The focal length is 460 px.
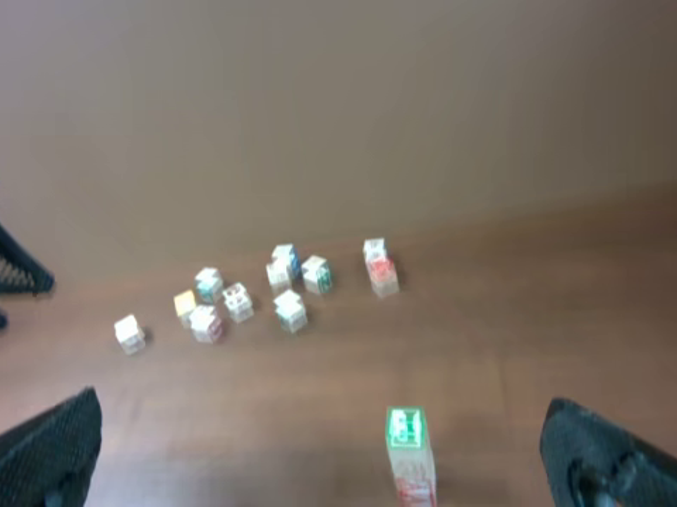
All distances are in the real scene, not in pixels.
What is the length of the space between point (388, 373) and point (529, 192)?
39.2cm

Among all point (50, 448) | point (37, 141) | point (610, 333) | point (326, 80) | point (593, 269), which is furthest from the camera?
point (37, 141)

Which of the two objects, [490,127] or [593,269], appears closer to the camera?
[593,269]

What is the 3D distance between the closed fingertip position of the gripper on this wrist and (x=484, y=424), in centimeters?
40.3

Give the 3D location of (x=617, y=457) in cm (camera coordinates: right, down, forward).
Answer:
(4.4, 3.2, 7.3)

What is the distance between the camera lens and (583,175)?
70.6 centimetres

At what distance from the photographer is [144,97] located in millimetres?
661

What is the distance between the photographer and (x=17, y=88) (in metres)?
0.66

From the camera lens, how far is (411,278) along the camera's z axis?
65.3 cm

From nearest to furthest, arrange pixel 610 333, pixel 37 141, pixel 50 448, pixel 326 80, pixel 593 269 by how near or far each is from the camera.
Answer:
1. pixel 50 448
2. pixel 610 333
3. pixel 593 269
4. pixel 326 80
5. pixel 37 141

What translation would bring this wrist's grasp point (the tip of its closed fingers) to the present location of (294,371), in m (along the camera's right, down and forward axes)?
(-0.051, 0.110, 0.466)

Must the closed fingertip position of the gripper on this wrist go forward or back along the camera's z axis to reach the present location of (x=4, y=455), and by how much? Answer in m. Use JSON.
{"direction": "back", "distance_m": 0.029}

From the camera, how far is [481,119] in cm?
66.2

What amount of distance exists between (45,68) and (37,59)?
0.01 meters

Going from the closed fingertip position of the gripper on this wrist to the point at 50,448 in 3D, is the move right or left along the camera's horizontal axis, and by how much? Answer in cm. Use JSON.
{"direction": "left", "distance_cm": 4.6}

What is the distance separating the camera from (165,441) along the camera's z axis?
0.52m

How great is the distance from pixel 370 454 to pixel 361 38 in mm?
507

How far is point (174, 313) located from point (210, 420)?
248 millimetres

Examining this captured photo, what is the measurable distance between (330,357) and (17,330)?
0.61 metres

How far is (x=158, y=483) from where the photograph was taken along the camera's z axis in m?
0.47

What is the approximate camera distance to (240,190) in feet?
2.45

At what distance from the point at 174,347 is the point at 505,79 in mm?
598

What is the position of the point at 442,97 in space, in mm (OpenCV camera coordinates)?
(145, -219, 646)

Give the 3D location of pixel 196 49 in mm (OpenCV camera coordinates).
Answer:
(-196, -281, 621)

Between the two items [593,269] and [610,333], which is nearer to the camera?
[610,333]

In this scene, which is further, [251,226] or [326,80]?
[251,226]

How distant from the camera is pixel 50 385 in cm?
65.0
